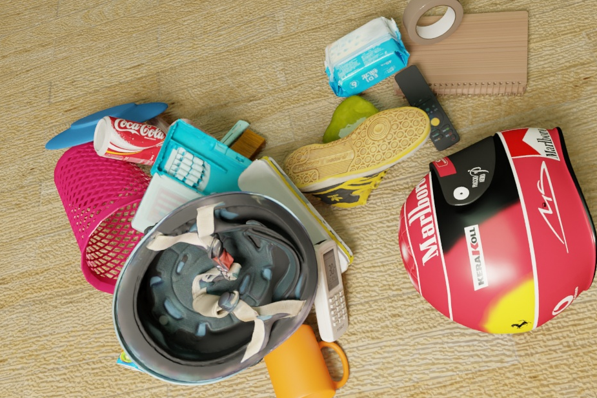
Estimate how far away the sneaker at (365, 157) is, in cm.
87.9
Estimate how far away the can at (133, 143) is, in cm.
94.3
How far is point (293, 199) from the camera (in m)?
0.85
